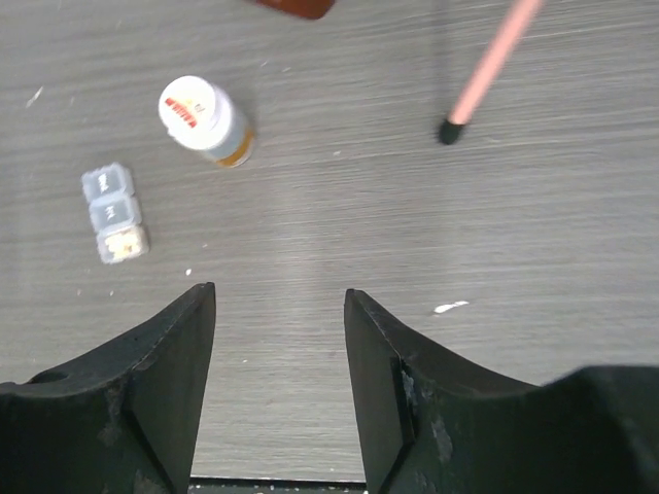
Determine the physical width of the white pill bottle @ (207, 126). Use cm. Format: JSON
Answer: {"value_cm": 4.9}
